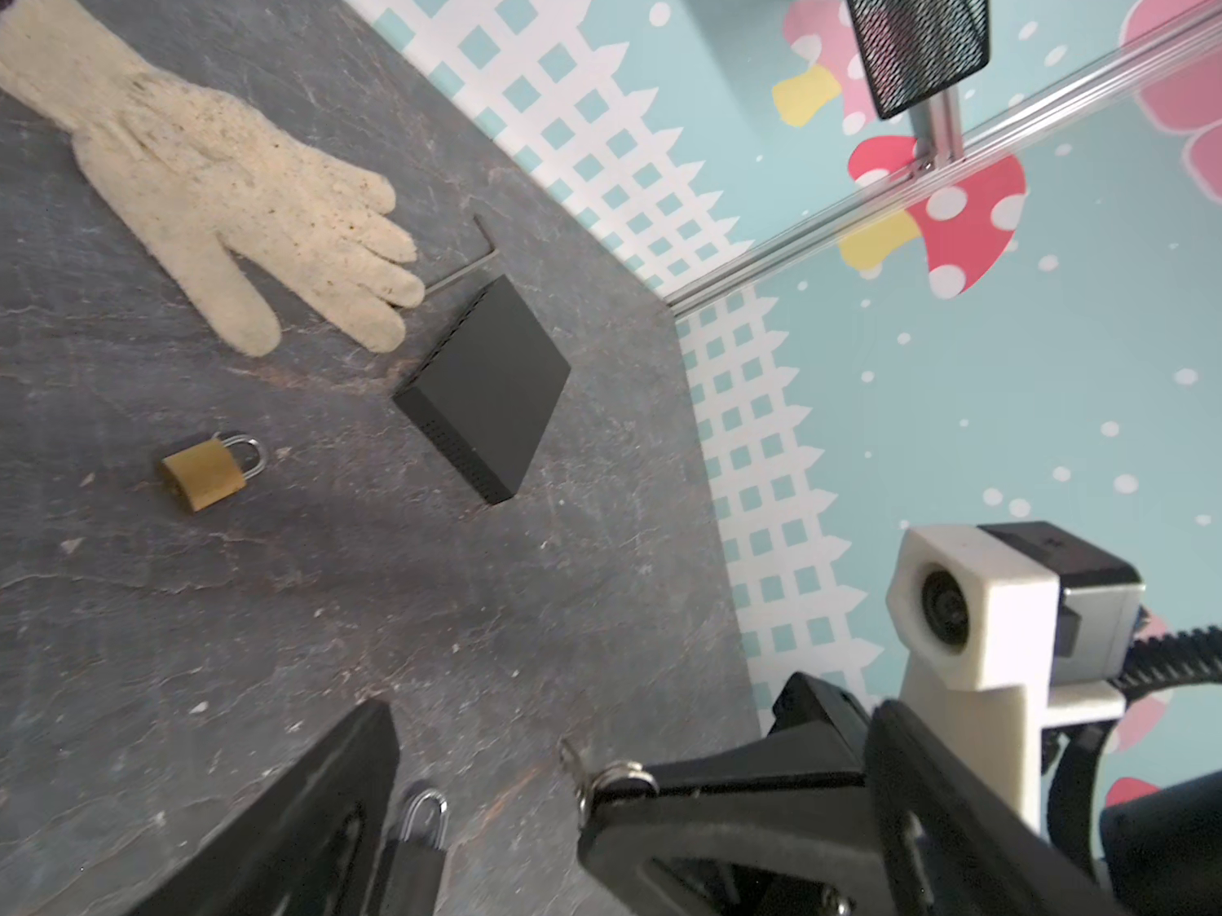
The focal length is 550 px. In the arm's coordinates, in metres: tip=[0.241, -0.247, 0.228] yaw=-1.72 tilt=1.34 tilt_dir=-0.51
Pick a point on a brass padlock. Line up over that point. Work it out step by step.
Brass padlock: pixel (208, 469)
Going straight down, the gripper lands at: (94, 823)
Error right in the picture ≈ -0.023 m (measured parallel to the ground, though from here the point appears right of the landing spot)
Error up in the picture ≈ 0.119 m
Picture right, in the arm's axes = (cos(yaw), sin(yaw)) = (cos(-1.72), sin(-1.72)) = (-0.149, -0.989)
Picture up, in the arm's axes = (-sin(yaw), cos(yaw)) = (0.989, -0.149)
Move = error right × picture right + error up × picture up = -0.023 × (-0.149, -0.989) + 0.119 × (0.989, -0.149) = (0.121, 0.005) m
Target = tip + move = (0.241, -0.247) + (0.121, 0.005) = (0.362, -0.242) m
Length of the move = √(0.121² + 0.005²) = 0.121 m
Lined up before moving (within 0.02 m)? 0.121 ≥ 0.02, so no
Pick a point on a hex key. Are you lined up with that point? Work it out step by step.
Hex key: pixel (469, 268)
Going straight down, the gripper lands at: (94, 823)
Error right in the picture ≈ 0.075 m
Error up in the picture ≈ 0.366 m
Picture right, in the arm's axes = (cos(yaw), sin(yaw)) = (cos(-1.72), sin(-1.72)) = (-0.149, -0.989)
Picture up, in the arm's axes = (-sin(yaw), cos(yaw)) = (0.989, -0.149)
Move = error right × picture right + error up × picture up = 0.075 × (-0.149, -0.989) + 0.366 × (0.989, -0.149) = (0.351, -0.129) m
Target = tip + move = (0.241, -0.247) + (0.351, -0.129) = (0.592, -0.376) m
Length of the move = √(0.351² + (-0.129)²) = 0.374 m
Lined up (within 0.02 m)? 0.374 ≥ 0.02, so no
